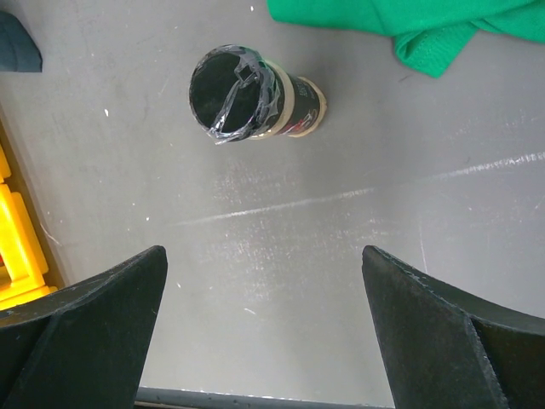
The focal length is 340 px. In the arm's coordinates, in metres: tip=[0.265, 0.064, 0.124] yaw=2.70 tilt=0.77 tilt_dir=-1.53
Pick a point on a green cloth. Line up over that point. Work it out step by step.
Green cloth: pixel (430, 30)
Where the gripper would land: (327, 206)
Offset right in the image: about 0.061 m
Offset up in the image: about 0.113 m
Image right, in the arm's axes = (cos(yaw), sin(yaw)) = (cos(2.70), sin(2.70)) = (-0.904, 0.427)
Image up, in the arm's axes = (-sin(yaw), cos(yaw)) = (-0.427, -0.904)
Move = offset right * image right + offset up * image up = 0.061 * (-0.904, 0.427) + 0.113 * (-0.427, -0.904) = (-0.103, -0.076) m
Target = tip + move = (0.265, 0.064) + (-0.103, -0.076) = (0.162, -0.012) m
Distance to move = sqrt((-0.103)^2 + (-0.076)^2) = 0.128 m
Lined up already (within 0.02 m)? 0.128 >= 0.02, so no
